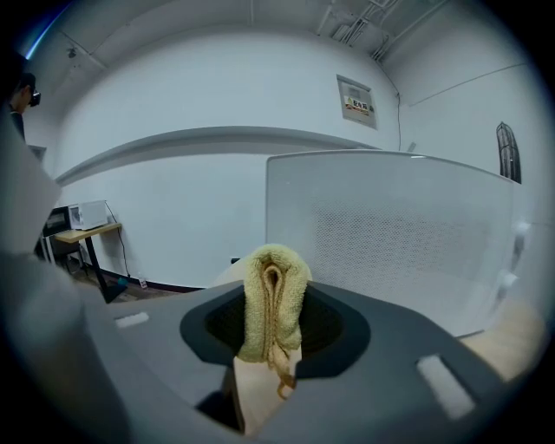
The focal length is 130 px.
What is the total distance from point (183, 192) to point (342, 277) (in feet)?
4.01

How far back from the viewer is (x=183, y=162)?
914 mm

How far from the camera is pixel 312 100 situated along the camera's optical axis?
2.768ft

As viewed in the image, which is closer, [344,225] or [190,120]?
[344,225]

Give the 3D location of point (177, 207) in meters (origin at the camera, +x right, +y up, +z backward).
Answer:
(-0.859, 0.079, -0.956)

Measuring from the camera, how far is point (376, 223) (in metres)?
0.11

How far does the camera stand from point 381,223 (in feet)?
0.35

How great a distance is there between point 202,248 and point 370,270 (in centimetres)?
121.2

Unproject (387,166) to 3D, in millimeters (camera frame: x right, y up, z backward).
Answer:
(102, 47, -98)

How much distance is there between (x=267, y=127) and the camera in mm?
835

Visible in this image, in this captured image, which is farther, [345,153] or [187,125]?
[187,125]

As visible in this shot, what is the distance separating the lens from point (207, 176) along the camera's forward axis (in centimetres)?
96.5

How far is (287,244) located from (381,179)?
0.12 m

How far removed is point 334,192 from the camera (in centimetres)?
12.4

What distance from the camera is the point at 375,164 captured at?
0.10 metres

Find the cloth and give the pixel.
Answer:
(273, 294)

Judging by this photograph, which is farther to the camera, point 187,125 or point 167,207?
point 167,207

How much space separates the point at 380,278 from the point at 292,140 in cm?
115.1
